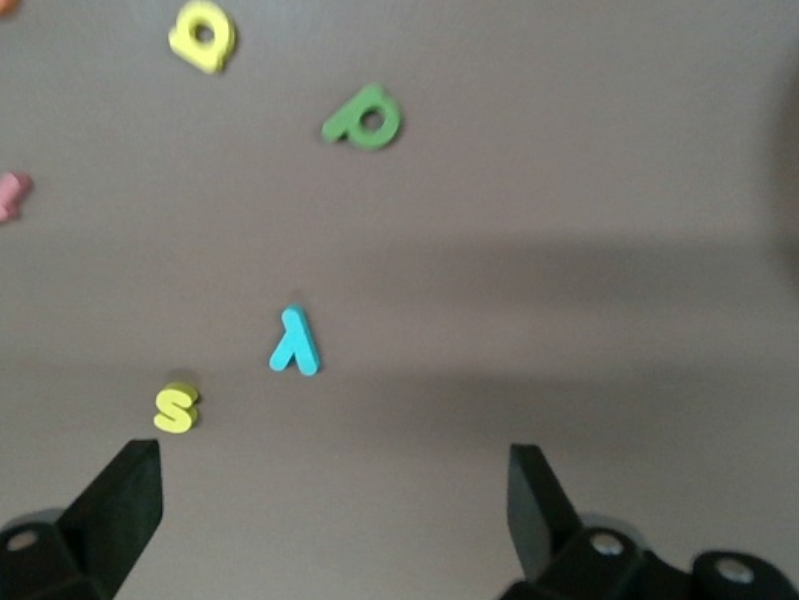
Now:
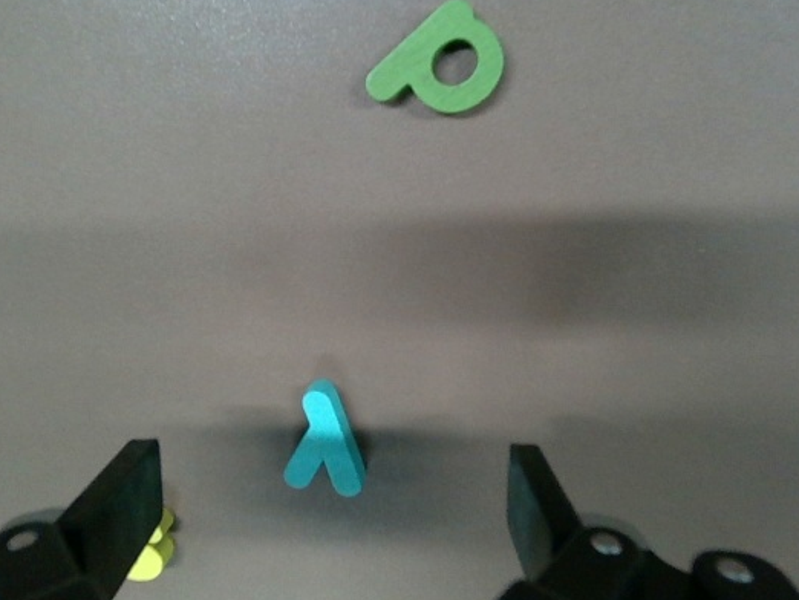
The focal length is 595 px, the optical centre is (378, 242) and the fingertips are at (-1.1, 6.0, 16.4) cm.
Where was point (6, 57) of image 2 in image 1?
[108, 107]
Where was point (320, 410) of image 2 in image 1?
[292, 322]
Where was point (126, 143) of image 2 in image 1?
[177, 160]
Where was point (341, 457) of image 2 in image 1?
[305, 351]
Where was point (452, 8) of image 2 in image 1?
[370, 89]
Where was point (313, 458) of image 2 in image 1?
[287, 351]
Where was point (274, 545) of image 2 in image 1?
[262, 409]
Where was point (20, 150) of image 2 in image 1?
[111, 161]
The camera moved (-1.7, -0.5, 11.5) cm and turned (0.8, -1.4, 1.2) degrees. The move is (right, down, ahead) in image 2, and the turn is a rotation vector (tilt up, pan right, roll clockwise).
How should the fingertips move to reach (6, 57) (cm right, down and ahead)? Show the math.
Same point in image 1: (108, 107)
Lens distortion: small
With the camera's turn undone = (108, 107) rotated by (-0.8, 1.4, -1.2) degrees = (123, 123)
Parallax in x = 123 - 6 = 117 px
Pixels from centre = 123 - 378 = -255 px
Depth = (focal length * move right - pixels from centre * move ahead) / parallax = (595 * (-1.7) - (-255) * 11.5) / 117 = (-1011.5 - (-2932.5)) / 117 = 1921 / 117 = 16.4 cm
Right of the camera ≈ -10.4 cm
Down from the camera ≈ -5.2 cm
From the fingertips = (right, down, depth) - fingertips = (-10.4, -5.2, 16.4) - (-1.1, 6.0, 16.4) = (-9.3, -11.2, 0.0) cm
Would closing now pinch that exact spot? no
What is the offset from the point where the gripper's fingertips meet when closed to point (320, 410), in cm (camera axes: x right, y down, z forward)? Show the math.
Same point in image 1: (292, 322)
Lens distortion: small
With the camera's turn undone = (292, 322) rotated by (-0.8, 1.4, -1.2) degrees = (308, 332)
Parallax in y = 332 - 410 = -78 px
Pixels from centre = 332 - 242 = 90 px
Depth = (focal length * move down - pixels from centre * move ahead) / parallax = (595 * (-0.5) - 90 * 11.5) / (-78) = (-297.5 - 1035) / (-78) = -1332.5 / (-78) = 17.1 cm
Right of the camera = (x - centre x) * depth / focal length = (320 - 378) * 17.1 / 595 = -1.7 cm
Down from the camera = (y - centre y) * depth / focal length = (410 - 242) * 17.1 / 595 = 4.8 cm
From the fingertips = (right, down, depth) - fingertips = (-1.7, 4.8, 17.1) - (-1.1, 6.0, 16.4) = (-0.6, -1.2, 0.7) cm
Would closing now pinch that exact spot? maybe
